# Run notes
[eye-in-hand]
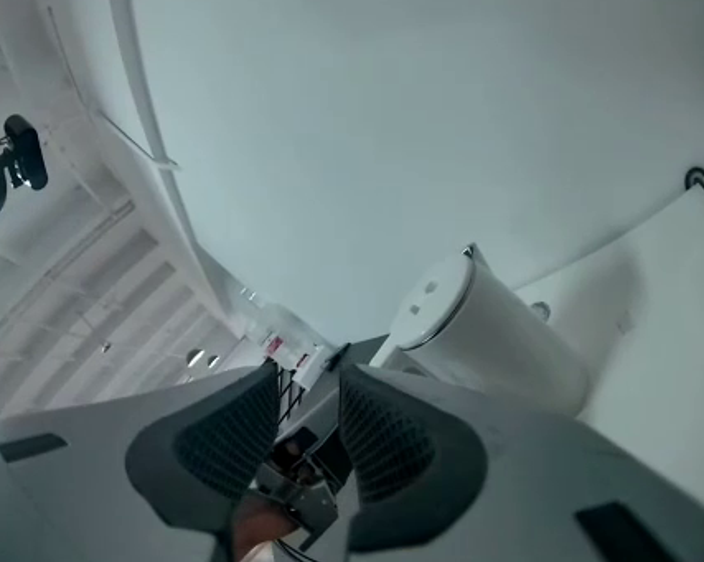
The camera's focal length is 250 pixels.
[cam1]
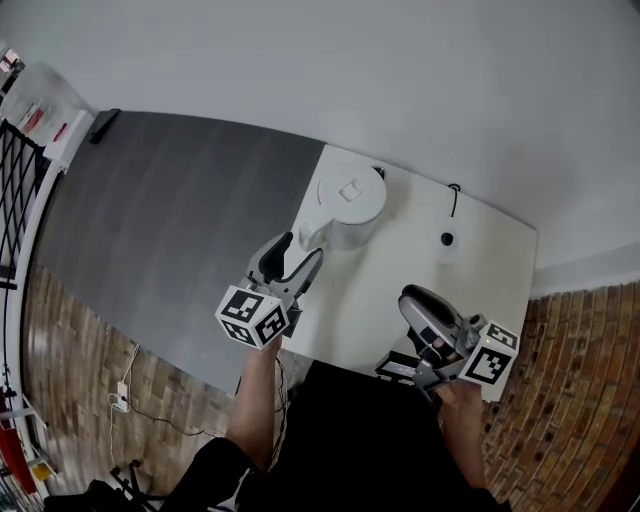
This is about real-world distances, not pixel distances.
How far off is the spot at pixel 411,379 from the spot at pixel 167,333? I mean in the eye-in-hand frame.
Roughly 212.2 inches.
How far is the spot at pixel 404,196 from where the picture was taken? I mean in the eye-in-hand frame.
Roughly 19.1 inches.
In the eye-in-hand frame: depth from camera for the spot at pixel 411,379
The depth is 3.5 inches.
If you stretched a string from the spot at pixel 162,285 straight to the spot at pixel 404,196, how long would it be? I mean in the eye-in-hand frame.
approx 176.4 inches
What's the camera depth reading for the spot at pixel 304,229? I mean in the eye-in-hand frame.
Depth: 30.2 inches.
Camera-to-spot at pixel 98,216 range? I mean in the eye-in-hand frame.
67.3 inches.
